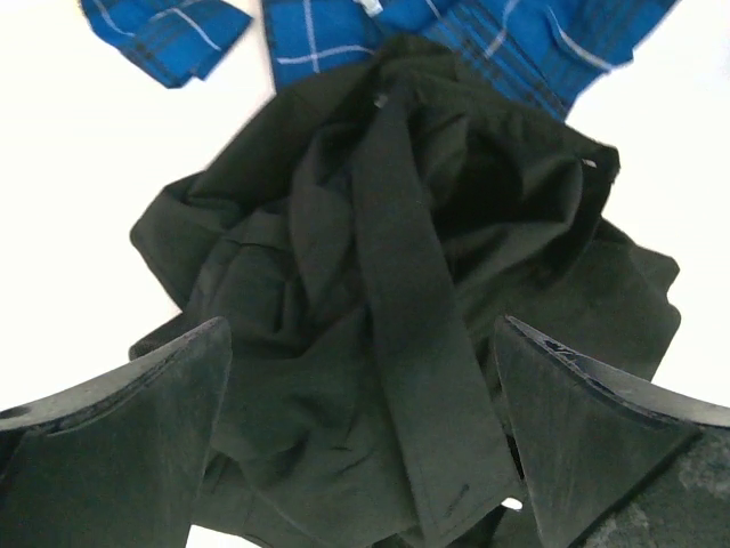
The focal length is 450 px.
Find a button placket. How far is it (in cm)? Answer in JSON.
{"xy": [399, 308], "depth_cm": 18.7}
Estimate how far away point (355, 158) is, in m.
0.236
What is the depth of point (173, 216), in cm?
29.1
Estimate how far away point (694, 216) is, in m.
0.314
